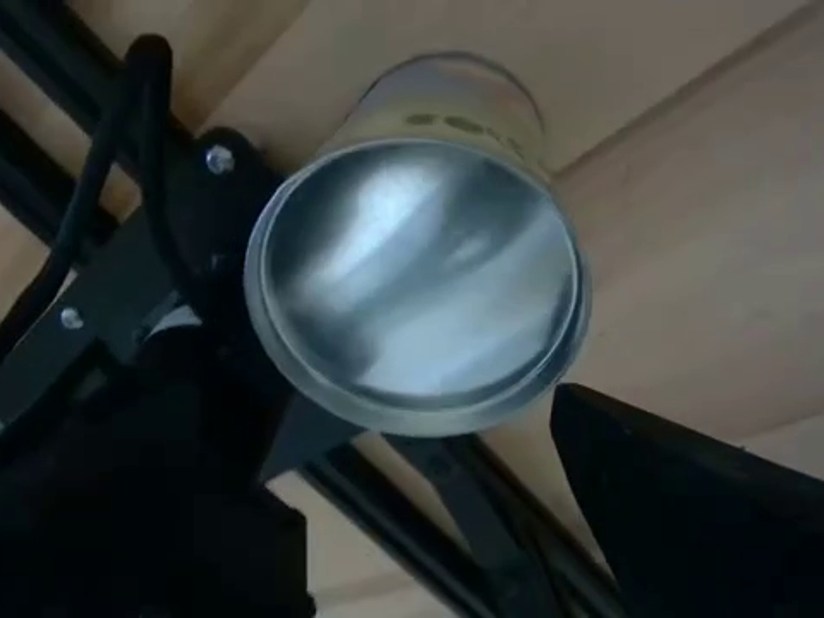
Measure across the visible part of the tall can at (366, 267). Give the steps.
Actual span ~ 6.5 cm
Endpoints: (248, 302), (559, 211)
Span in the image = sqrt((559 - 248)**2 + (302 - 211)**2) = 324 px
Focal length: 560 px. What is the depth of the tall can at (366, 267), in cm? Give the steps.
Depth = focal length * actual span / span in the image = 560 * 6.5 / 324 = 11.2 cm
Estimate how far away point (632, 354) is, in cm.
21.7
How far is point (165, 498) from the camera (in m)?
0.09
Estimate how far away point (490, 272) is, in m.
0.11
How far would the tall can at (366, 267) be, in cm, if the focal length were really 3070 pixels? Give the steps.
Depth = focal length * actual span / span in the image = 3070 * 6.5 / 324 = 61.6 cm
